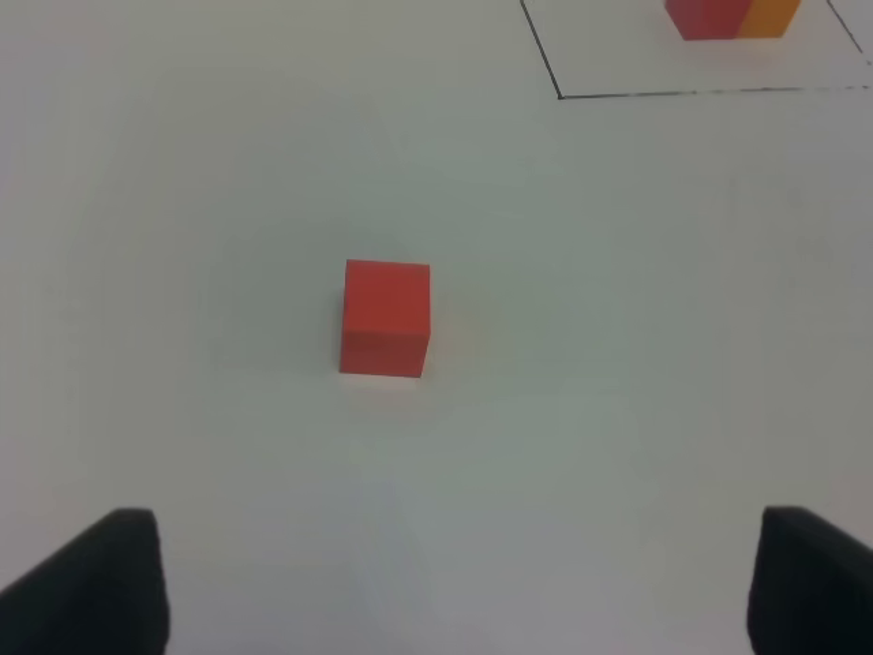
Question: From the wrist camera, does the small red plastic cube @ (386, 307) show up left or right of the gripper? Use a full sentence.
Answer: To grasp the small red plastic cube @ (386, 307), the jaws have to slide left.

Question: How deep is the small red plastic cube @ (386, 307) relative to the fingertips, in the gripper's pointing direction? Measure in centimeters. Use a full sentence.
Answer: The approach-axis offset between the TCP and the small red plastic cube @ (386, 307) is 24.7 centimeters.

